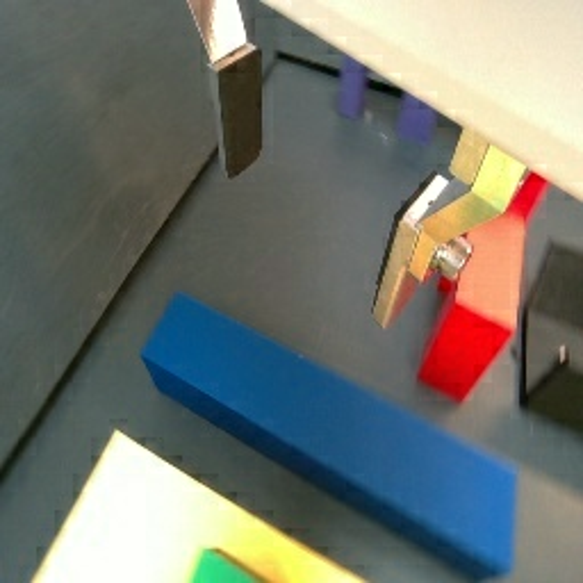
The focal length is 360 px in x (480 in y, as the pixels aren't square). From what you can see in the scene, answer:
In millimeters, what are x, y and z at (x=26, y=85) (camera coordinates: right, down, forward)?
(-165, -100, 226)

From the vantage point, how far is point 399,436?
180 millimetres

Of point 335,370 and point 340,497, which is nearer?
point 340,497

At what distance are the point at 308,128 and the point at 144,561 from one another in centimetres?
30.6

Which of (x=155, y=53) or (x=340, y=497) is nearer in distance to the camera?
(x=340, y=497)

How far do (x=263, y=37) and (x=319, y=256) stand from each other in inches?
8.90

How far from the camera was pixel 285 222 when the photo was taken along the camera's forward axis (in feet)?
0.977

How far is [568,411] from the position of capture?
20.6 centimetres

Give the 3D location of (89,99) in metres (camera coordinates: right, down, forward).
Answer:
(-0.140, -0.105, 0.253)

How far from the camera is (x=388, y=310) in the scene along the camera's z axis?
0.131 meters

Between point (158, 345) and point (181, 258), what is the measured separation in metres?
0.088

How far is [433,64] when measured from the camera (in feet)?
0.201

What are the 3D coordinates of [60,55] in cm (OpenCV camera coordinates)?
(-15.4, -12.3, 24.2)

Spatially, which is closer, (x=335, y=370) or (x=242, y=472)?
(x=242, y=472)

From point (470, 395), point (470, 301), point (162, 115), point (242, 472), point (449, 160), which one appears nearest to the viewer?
point (470, 301)

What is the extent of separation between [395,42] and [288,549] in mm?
137

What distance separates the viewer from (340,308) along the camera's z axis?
0.849ft

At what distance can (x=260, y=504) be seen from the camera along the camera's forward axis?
20.0 centimetres

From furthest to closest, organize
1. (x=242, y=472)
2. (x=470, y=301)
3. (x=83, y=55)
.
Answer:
1. (x=83, y=55)
2. (x=242, y=472)
3. (x=470, y=301)

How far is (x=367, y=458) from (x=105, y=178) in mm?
226

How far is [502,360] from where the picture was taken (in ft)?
0.788

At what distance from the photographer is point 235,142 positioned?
142 millimetres

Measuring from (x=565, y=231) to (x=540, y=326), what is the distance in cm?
9.3
